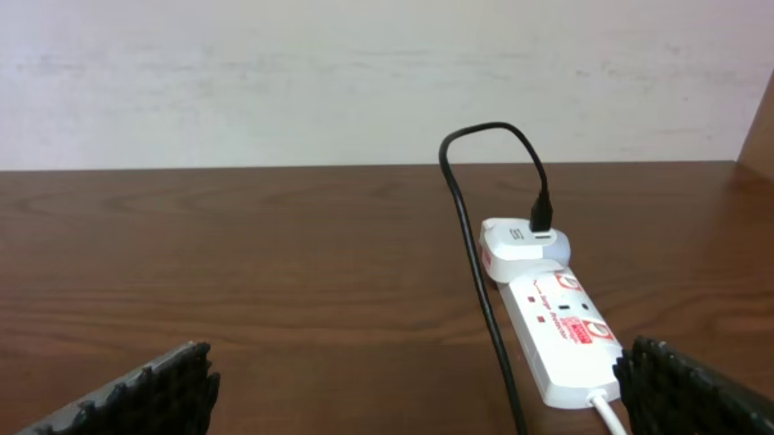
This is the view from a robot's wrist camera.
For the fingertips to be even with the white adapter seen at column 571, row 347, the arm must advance 15.3 centimeters.
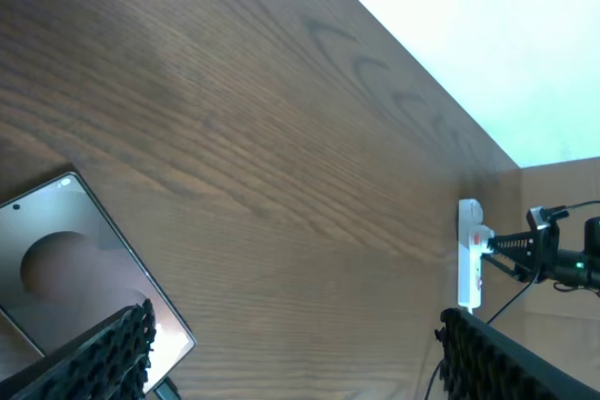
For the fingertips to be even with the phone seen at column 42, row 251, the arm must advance 11.6 centimeters.
